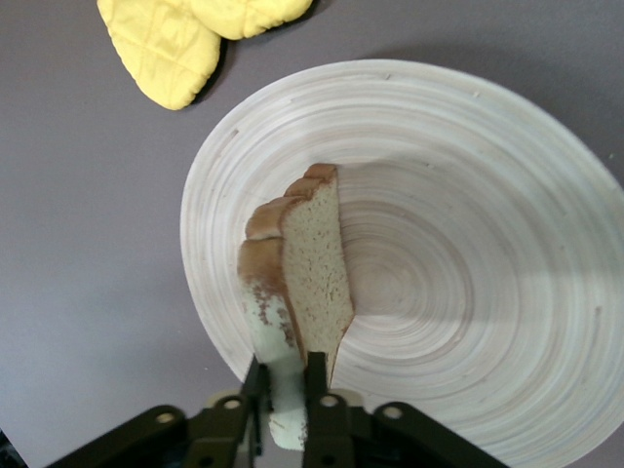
Between the spot at pixel (28,284) and the toast seen at (313,263), the one that lies farther from the camera is the spot at pixel (28,284).
Between the spot at pixel (287,351) and the spot at pixel (194,136), the one that lies farther from the camera is the spot at pixel (194,136).
Between the spot at pixel (107,407) and the spot at pixel (535,402), the one that lies farther from the camera is the spot at pixel (107,407).
From the viewpoint of this photo, the spot at pixel (282,384) is 6 inches away.
The distance from the camera to the spot at pixel (269,383) is 6 inches.
The 3D distance between the spot at pixel (282,384) and the toast seen at (313,263) comes to 2 inches.
Measured in 3D, the distance from the spot at pixel (107,407) to the spot at pixel (194,136) is 17 inches.
Straight-line distance, the spot at pixel (269,383) to the spot at pixel (28,284): 20 inches.
